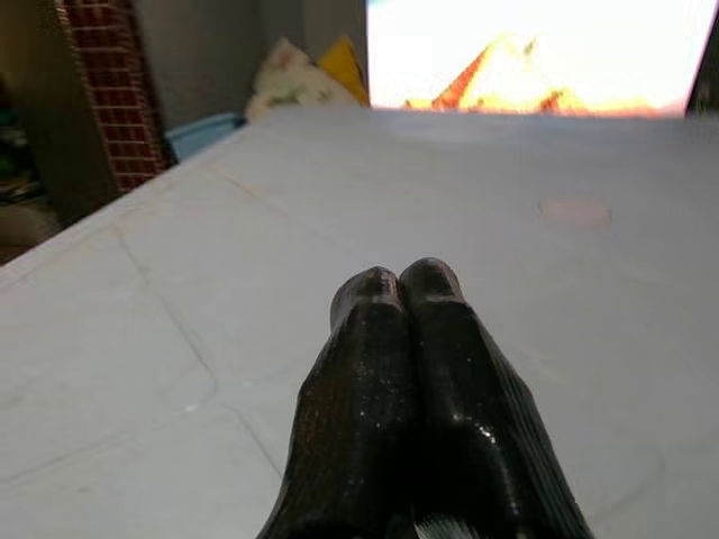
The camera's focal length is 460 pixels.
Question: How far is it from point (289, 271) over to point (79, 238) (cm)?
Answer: 18

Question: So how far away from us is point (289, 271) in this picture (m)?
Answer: 0.28

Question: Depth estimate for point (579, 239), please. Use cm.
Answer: 31

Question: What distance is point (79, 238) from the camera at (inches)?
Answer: 13

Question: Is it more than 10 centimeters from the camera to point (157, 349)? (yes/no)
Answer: yes

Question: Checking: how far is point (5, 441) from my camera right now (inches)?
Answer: 7

